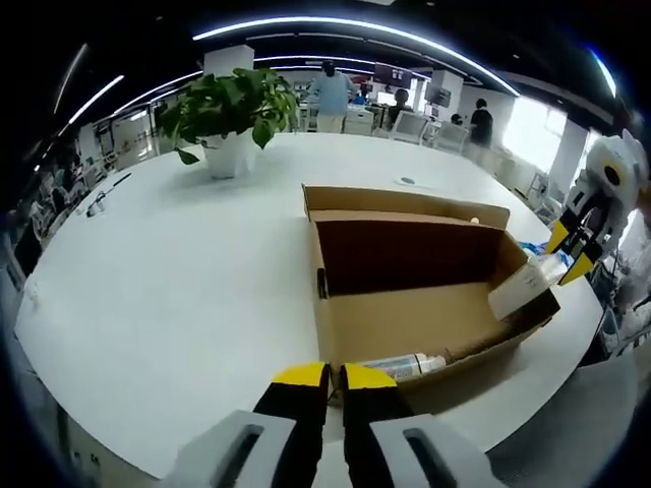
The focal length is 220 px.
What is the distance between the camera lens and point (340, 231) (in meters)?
0.215

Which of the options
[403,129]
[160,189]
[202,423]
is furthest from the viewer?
[403,129]

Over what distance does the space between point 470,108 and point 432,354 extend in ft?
19.914

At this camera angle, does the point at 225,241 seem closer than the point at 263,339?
No

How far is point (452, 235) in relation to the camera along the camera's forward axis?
0.241m

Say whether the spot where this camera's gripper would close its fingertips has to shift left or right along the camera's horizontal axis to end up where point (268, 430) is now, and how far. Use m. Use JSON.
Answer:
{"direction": "left", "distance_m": 0.019}

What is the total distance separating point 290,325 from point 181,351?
5.30 inches

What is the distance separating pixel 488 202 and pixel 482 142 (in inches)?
117.00

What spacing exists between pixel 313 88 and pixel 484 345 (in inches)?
116.87

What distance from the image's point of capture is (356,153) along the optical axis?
68.4 centimetres

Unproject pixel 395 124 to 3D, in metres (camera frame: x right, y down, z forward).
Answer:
(0.668, -1.582, 1.977)

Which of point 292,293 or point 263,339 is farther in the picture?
point 292,293

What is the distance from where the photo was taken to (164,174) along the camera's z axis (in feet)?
1.735

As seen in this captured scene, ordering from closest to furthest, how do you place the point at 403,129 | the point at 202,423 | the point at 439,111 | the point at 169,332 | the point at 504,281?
1. the point at 202,423
2. the point at 169,332
3. the point at 504,281
4. the point at 403,129
5. the point at 439,111

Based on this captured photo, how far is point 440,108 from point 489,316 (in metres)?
3.878

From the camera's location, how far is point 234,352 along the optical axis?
0.194 metres

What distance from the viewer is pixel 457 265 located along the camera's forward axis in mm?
276

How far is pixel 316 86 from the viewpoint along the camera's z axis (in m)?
1.966

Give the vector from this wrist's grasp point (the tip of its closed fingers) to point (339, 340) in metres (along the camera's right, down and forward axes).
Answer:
(0.006, 0.026, 0.083)

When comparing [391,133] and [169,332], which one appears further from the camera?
[391,133]

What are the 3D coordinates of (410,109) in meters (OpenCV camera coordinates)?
(0.923, -1.928, 2.025)

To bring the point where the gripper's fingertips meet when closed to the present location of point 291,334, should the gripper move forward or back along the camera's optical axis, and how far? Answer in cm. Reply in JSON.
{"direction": "forward", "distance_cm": 9.3}

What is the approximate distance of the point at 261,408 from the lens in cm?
6.4

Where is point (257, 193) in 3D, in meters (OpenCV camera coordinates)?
(-0.168, -0.153, 0.423)

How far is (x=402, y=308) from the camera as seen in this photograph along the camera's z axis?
246 millimetres

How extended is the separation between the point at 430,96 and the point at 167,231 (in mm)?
3799

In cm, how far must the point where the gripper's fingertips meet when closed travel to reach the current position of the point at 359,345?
9.0
